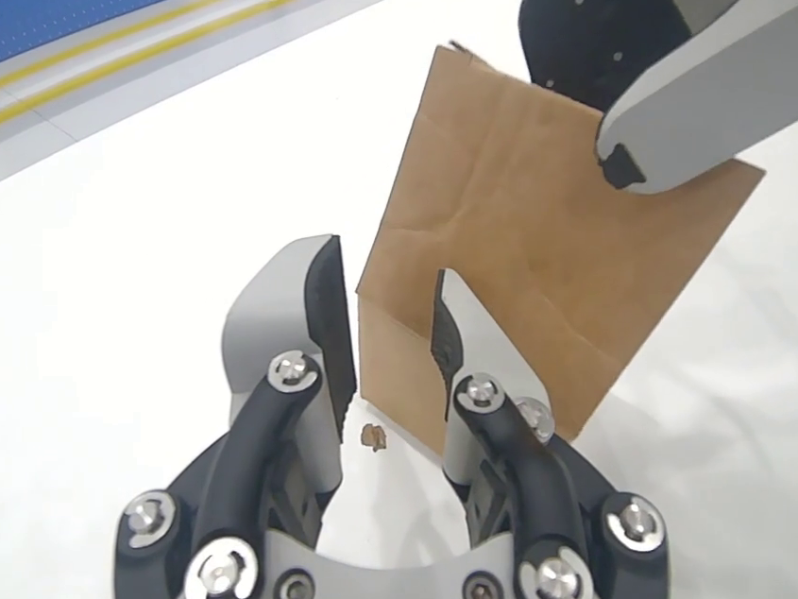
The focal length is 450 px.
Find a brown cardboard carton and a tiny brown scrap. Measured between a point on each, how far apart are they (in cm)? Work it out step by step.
Brown cardboard carton: pixel (502, 197), depth: about 12.1 cm
Tiny brown scrap: pixel (372, 436), depth: about 20.9 cm
Gap across the image: about 10.2 cm
Depth gap = 20.9 - 12.1 = 8.8 cm
Straight-line distance = sqrt(gap across the image^2 + depth gap^2) = sqrt(10.2^2 + 8.8^2) = 13.5 cm
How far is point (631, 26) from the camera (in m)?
0.118
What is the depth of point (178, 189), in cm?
33.3
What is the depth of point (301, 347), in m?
0.099
